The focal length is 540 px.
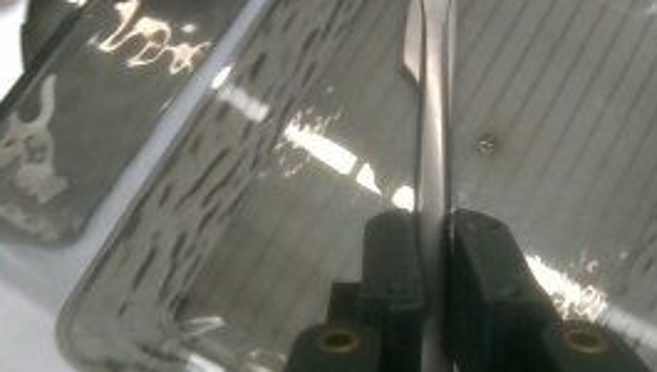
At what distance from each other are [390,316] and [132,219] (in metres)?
0.095

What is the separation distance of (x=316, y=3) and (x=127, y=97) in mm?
73

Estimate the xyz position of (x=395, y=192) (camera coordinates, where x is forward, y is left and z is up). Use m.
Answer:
(0.216, -0.028, -0.003)

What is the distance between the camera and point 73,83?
0.168 m

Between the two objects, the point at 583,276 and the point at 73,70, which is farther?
the point at 583,276

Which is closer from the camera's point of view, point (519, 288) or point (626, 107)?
point (519, 288)

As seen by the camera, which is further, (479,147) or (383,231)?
(479,147)

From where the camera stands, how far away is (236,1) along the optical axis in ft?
0.743

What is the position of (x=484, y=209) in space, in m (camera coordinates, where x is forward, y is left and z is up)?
(0.212, -0.063, -0.010)

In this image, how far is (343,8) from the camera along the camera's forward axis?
211 millimetres

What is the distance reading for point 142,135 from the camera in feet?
0.722

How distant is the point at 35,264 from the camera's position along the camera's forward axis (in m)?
0.222

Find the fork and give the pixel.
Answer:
(432,105)

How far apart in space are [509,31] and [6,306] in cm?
23.1

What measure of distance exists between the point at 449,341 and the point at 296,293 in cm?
12.7

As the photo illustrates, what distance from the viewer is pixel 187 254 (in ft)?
0.629

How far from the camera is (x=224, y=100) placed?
157mm

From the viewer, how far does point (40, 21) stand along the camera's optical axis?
9.14 inches
